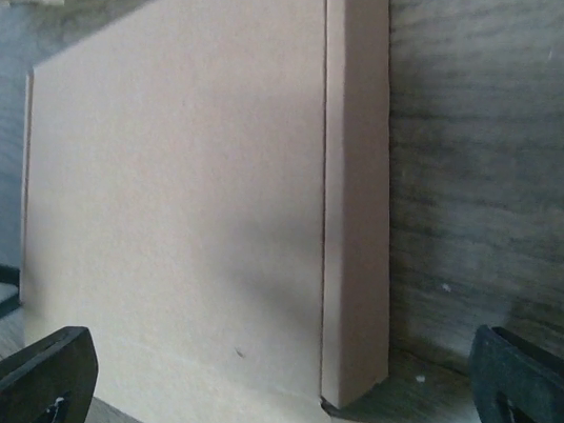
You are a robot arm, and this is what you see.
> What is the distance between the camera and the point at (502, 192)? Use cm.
10.9 cm
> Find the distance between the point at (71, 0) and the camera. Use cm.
27.1 cm
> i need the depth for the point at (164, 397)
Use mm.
145 mm
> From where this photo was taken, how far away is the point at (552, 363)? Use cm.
7.6 cm
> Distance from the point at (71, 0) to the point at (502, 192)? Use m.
0.293 m
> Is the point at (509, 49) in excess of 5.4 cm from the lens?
yes
